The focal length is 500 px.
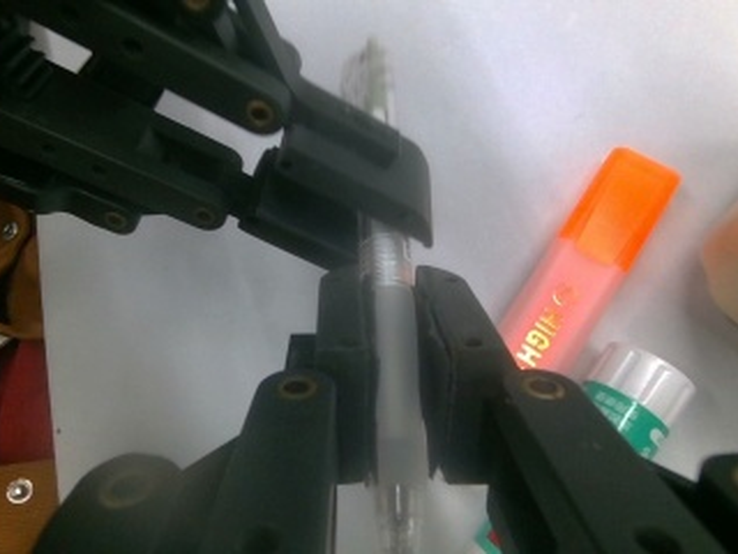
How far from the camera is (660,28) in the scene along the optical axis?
195 mm

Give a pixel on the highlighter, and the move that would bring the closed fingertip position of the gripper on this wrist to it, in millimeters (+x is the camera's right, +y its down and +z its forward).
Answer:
[582,266], offset (63, -10, 46)

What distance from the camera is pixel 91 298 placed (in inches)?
7.40

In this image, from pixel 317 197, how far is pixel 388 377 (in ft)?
0.183

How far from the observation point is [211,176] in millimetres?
119

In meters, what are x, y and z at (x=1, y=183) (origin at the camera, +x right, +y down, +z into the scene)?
(-0.080, -0.020, 0.104)

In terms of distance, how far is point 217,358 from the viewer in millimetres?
176

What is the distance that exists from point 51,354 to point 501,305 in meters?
0.166

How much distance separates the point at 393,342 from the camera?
86mm

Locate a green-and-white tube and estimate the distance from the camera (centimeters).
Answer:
(639, 391), 13.7 centimeters

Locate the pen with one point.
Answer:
[370, 88]

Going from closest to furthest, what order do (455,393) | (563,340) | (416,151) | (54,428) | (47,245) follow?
(455,393) < (416,151) < (563,340) < (54,428) < (47,245)

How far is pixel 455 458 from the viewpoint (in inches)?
2.98

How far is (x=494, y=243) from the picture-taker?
0.585 feet

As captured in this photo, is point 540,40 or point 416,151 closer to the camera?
point 416,151

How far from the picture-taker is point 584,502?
0.164ft

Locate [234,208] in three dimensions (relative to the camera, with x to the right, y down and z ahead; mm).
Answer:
(-32, -16, 119)

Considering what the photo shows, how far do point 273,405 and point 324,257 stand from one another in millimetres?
62

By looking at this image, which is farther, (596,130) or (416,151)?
(596,130)

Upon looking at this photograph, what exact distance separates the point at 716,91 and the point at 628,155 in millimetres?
51
